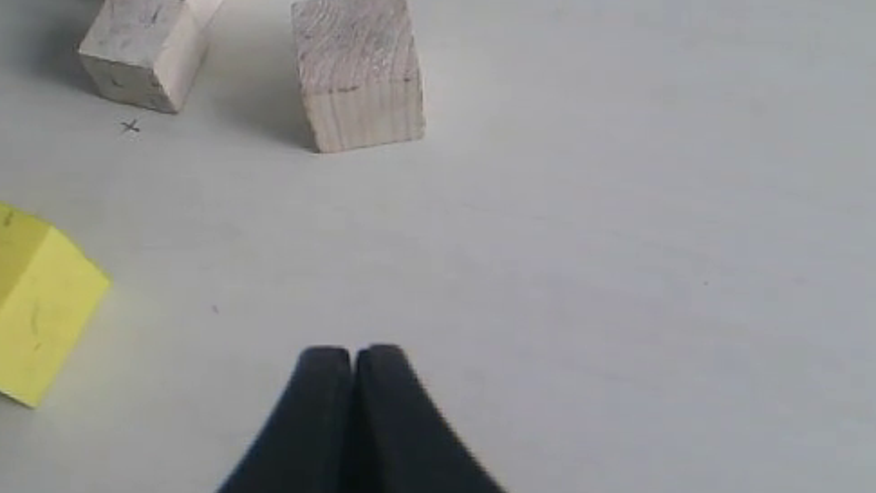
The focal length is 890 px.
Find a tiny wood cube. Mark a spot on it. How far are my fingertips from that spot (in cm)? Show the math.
Where the fingertips would meet: at (352, 416), depth ≈ 12.0 cm
Tiny wood cube: at (141, 51), depth ≈ 39.1 cm
Ahead = object depth − fingertip depth = 39.1 − 12.0 = 27.1 cm
Right of the fingertips ≈ -8.9 cm
Down from the fingertips ≈ -8.4 cm
Straight-line distance = √(ahead² + right² + down²) = √(27.1² + (-8.9)² + (-8.4)²) = 29.7 cm
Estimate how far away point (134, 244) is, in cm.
39.7
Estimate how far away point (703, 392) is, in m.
0.33
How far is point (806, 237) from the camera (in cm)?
35.6
